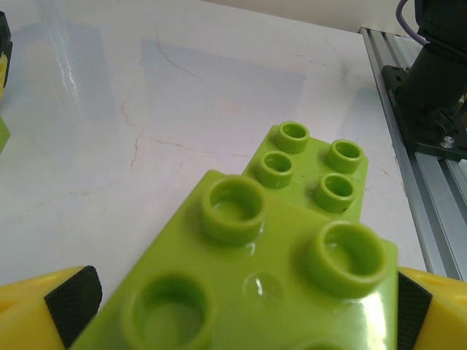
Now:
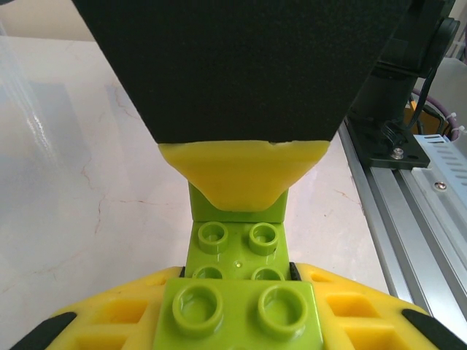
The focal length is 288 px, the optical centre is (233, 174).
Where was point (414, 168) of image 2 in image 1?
[462, 160]
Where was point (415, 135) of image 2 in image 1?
[465, 129]
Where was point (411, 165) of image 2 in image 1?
[459, 157]
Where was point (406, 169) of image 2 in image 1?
[453, 160]
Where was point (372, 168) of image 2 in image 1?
[417, 154]
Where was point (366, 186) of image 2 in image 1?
[410, 169]
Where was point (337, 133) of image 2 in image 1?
[382, 114]
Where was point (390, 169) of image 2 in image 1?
[436, 157]
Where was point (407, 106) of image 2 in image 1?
[461, 100]
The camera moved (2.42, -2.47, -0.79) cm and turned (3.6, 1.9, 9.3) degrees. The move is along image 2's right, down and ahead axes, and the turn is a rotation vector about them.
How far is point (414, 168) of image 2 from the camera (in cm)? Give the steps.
Match in image 1: (462, 160)
Lens distortion: small
With the camera's turn undone = (462, 160) rotated by (-3.6, -1.9, -9.3) degrees = (442, 143)
Shift in x = 442 - 414 = 28 px
Pixels from centre = 442 - 233 = 209 px
Depth = (focal length * move right - pixels from centre * move ahead) / shift = (288 * 2.42 - 209 * (-0.79)) / 28 = (696.96 - (-165.11)) / 28 = 862.07 / 28 = 30.8 cm
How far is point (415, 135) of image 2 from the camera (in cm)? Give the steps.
Match in image 1: (465, 129)
Lens distortion: small
With the camera's turn undone = (465, 129) rotated by (-3.6, -1.9, -9.3) degrees = (439, 114)
Shift in x = 439 - 415 = 24 px
Pixels from centre = 439 - 233 = 206 px
Depth = (focal length * move right - pixels from centre * move ahead) / shift = (288 * 2.42 - 206 * (-0.79)) / 24 = (696.96 - (-162.74)) / 24 = 859.7 / 24 = 35.8 cm
